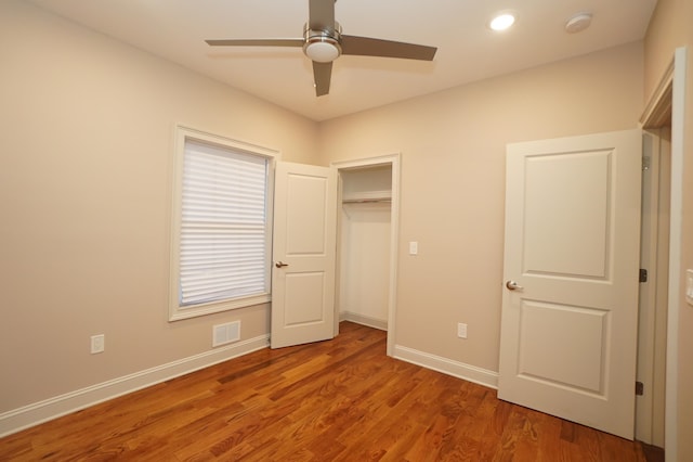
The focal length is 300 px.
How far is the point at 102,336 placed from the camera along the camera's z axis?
88.8 inches

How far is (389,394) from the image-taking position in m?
2.46

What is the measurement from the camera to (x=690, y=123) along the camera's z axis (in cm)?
123

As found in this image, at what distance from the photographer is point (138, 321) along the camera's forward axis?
2.44 meters

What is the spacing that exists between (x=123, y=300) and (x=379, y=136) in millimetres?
2855

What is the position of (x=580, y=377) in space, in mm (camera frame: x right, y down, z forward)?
(1663, 1041, 2129)

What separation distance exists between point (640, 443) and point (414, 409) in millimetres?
1436

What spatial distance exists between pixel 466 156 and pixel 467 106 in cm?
47

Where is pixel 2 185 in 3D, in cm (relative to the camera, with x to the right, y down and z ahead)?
(-213, -28, 186)

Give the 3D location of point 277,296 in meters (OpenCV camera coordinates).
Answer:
(-0.76, 0.73, 3.33)

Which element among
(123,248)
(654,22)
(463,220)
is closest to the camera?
(654,22)

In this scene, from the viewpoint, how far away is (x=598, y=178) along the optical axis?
2090 millimetres

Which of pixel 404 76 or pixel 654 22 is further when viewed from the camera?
pixel 404 76

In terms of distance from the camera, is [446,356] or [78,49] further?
[446,356]

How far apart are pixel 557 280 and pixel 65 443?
340 cm

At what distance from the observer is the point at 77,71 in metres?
2.12

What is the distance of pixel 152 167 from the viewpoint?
2.50 meters

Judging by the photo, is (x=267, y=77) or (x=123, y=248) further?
(x=267, y=77)

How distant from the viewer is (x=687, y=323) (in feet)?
4.00

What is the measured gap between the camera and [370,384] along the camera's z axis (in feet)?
8.55

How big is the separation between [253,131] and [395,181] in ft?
5.28

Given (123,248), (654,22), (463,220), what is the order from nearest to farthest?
(654,22)
(123,248)
(463,220)

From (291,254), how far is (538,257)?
2367 mm
